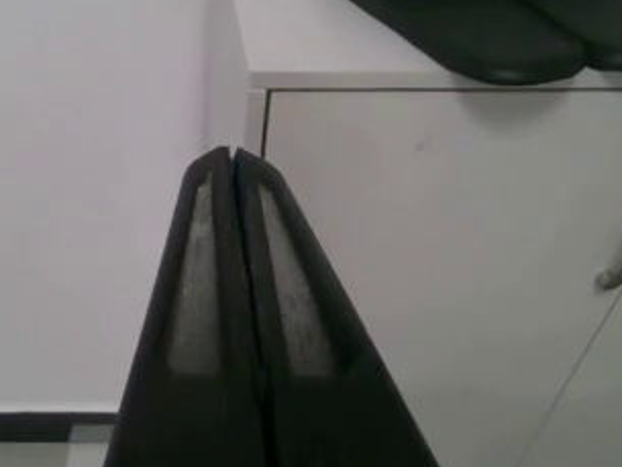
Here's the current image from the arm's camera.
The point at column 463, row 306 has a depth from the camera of 16.1 in.
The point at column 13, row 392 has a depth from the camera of 30.2 in.
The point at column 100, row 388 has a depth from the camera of 31.0 in.
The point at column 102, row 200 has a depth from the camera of 23.8 in.
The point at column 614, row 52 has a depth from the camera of 12.1 in.
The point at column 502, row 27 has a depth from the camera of 12.3 in.
